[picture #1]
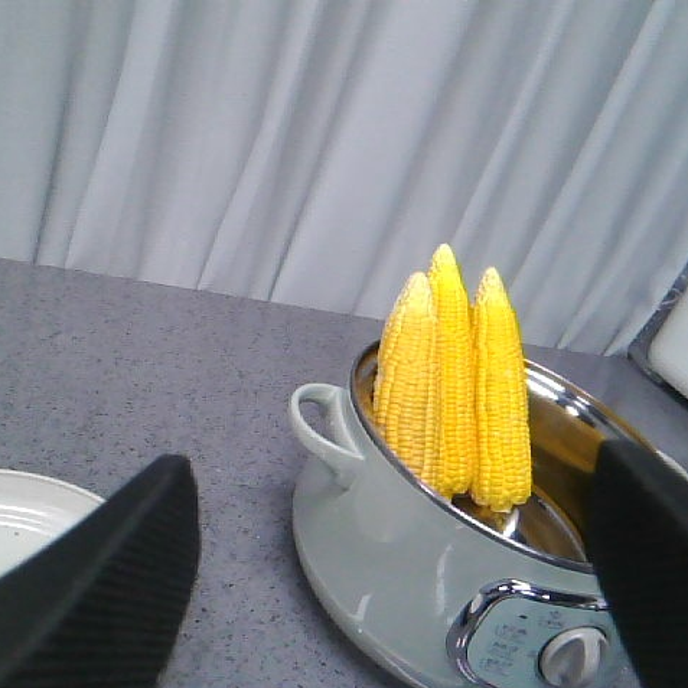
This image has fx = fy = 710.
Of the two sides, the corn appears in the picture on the right.
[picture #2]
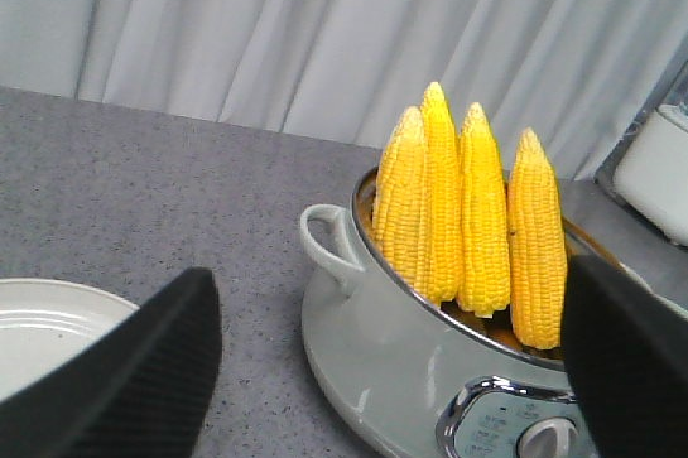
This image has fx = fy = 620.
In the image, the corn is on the right.
